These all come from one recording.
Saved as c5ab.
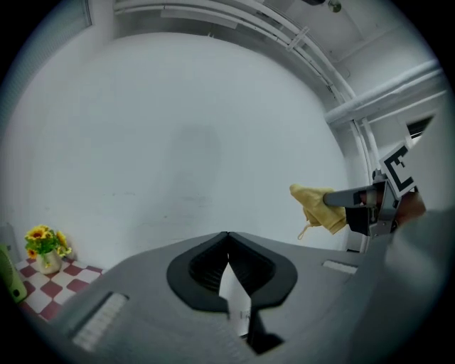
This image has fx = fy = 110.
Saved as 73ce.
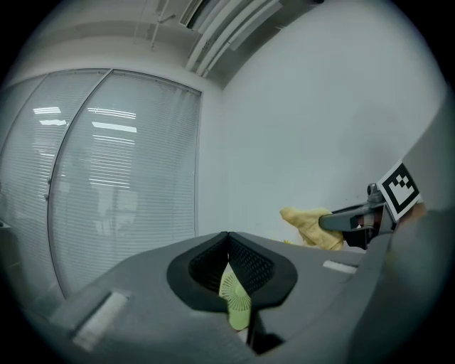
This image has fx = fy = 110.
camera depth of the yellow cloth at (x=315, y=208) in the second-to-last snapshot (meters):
0.19
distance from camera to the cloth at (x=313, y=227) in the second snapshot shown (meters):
0.17
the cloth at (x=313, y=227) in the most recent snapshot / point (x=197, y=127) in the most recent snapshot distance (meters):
1.04
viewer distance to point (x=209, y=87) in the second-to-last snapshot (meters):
0.47
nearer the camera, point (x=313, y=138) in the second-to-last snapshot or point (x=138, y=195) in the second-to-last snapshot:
point (x=138, y=195) in the second-to-last snapshot
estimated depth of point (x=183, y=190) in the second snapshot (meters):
0.72
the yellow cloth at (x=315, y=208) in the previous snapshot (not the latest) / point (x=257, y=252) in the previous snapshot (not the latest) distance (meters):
0.22
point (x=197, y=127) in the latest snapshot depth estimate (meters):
0.90
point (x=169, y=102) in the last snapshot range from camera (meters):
0.79
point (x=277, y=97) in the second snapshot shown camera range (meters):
0.58
